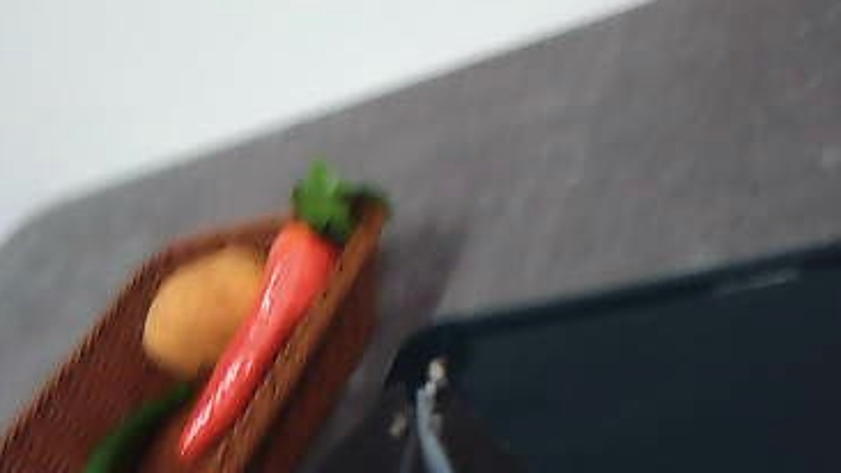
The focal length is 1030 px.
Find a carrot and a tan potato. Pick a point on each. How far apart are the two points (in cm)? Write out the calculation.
Carrot: pixel (304, 249), depth ≈ 56.5 cm
Tan potato: pixel (203, 301), depth ≈ 59.0 cm
Offset in the image plane ≈ 6.8 cm
Depth offset = 59.0 − 56.5 = 2.5 cm
Total distance = √(offset in the image plane² + depth offset²) = √(6.8² + 2.5²) = 7.2 cm
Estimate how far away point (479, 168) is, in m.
0.701
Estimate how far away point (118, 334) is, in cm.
62.8
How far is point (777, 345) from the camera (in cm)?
43.7
